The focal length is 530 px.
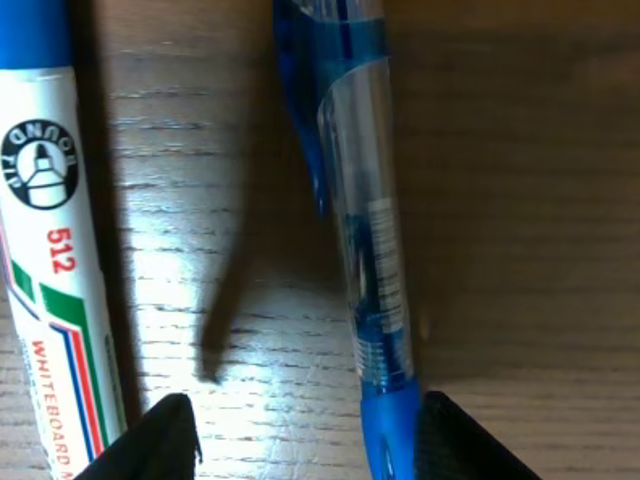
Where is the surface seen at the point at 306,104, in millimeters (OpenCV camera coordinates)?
(-2, -20, 79)

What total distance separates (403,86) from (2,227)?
0.210 ft

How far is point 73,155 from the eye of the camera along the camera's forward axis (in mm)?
78

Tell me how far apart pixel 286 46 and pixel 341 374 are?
0.06 m

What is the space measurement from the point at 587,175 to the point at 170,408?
3.07 inches

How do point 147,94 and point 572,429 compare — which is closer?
point 147,94

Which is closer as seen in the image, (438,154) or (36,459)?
(438,154)

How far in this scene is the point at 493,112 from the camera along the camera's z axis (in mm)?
83

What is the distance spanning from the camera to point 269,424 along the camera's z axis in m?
0.11

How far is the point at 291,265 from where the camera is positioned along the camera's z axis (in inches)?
3.65

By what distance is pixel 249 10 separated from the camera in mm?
77

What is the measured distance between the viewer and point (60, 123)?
0.246 ft

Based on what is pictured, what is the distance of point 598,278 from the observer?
0.310 ft

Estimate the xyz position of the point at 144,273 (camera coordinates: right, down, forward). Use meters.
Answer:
(-0.031, 0.006, 0.093)

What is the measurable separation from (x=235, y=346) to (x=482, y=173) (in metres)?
0.05

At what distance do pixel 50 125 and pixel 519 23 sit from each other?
0.07m

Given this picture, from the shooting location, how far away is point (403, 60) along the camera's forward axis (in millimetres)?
80

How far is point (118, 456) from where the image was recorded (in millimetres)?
68

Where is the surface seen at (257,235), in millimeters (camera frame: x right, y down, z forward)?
(-11, -1, 90)

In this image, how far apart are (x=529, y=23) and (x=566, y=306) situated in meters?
0.05
